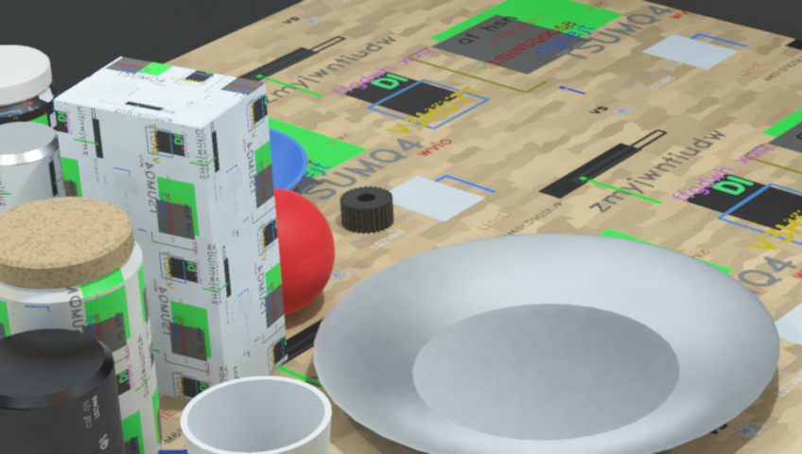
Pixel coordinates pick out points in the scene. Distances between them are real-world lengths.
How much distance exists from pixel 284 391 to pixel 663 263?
0.33 m

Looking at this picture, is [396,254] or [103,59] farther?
[103,59]

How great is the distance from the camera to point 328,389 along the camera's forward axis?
4.094ft

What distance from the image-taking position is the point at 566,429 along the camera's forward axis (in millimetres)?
1234

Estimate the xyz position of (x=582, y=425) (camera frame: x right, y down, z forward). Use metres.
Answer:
(0.099, 0.108, 1.238)

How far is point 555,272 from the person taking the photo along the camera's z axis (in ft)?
4.52

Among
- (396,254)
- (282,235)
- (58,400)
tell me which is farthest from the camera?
(396,254)

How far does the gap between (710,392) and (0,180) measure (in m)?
0.41

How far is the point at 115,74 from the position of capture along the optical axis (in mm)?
1263

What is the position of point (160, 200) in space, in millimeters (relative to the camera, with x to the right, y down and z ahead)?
(-130, -14, 1231)

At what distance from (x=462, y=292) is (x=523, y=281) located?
0.04 meters

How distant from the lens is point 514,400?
126.4 centimetres

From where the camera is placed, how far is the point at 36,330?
3.753ft

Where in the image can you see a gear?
(367,210)

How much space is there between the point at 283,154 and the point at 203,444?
473 millimetres

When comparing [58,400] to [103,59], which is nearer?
[58,400]

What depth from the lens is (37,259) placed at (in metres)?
1.15

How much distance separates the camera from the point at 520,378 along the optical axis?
50.56 inches
